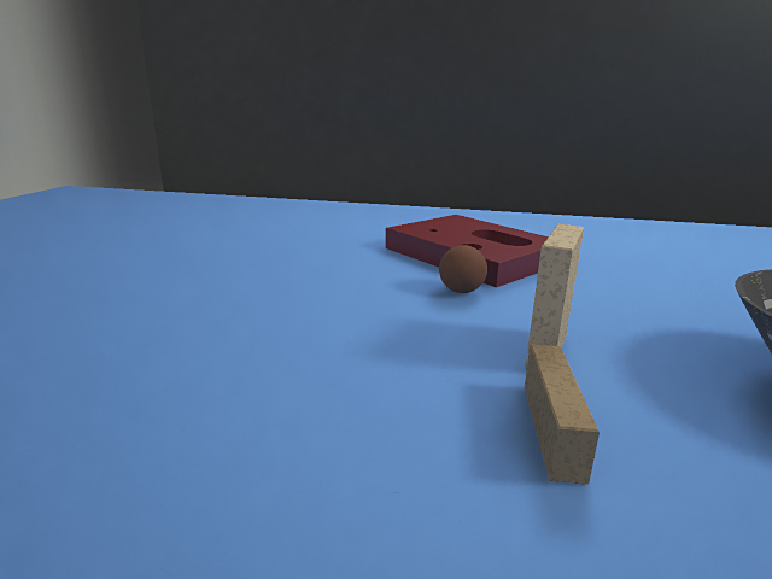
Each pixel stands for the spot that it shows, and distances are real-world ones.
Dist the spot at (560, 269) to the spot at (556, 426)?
10.0 cm.
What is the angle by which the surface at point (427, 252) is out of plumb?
0°.
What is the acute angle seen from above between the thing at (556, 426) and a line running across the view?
84°.
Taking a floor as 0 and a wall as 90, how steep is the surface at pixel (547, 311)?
90°.
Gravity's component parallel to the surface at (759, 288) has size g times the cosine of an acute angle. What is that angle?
36°.
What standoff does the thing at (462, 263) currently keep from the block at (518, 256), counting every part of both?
1.2 cm.
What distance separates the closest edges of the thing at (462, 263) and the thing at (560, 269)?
6.9 cm.
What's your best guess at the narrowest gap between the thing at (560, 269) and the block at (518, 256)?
8.8 cm.
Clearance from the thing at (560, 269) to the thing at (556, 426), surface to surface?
1.7 cm.
